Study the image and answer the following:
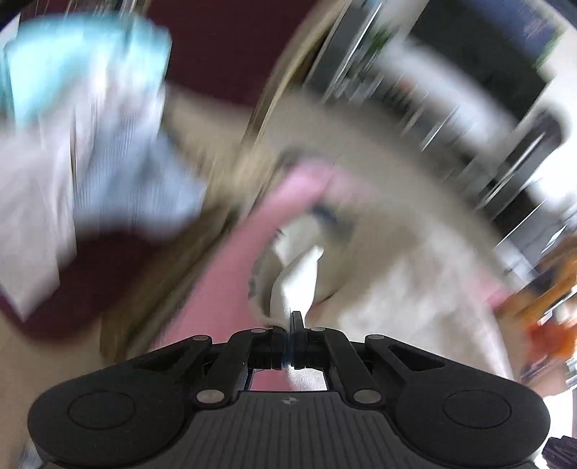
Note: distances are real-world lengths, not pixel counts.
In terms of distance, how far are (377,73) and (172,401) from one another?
235.5 cm

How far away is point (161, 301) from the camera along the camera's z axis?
0.25 meters

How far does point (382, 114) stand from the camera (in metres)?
1.93

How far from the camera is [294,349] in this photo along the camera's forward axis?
0.10m

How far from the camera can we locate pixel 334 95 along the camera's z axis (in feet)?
6.25

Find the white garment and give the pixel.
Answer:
(299, 274)

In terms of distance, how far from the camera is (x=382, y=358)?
7.7 cm

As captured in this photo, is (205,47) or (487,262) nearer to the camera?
(205,47)

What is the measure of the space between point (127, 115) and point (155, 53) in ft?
0.25

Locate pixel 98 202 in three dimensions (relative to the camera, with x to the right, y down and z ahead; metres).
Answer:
(-0.165, -0.045, 0.182)

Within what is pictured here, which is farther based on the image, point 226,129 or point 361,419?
point 226,129

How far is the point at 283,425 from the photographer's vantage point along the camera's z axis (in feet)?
0.17

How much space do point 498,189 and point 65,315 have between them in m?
2.59

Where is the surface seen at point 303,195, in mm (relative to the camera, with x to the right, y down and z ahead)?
(21, -103, 461)

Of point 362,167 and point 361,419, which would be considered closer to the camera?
point 361,419

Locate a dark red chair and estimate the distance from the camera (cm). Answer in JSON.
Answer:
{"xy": [230, 47], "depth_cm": 32.5}

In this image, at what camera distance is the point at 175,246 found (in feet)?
0.89

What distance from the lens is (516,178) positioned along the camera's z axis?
1644 mm

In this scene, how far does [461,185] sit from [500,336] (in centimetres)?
198.1
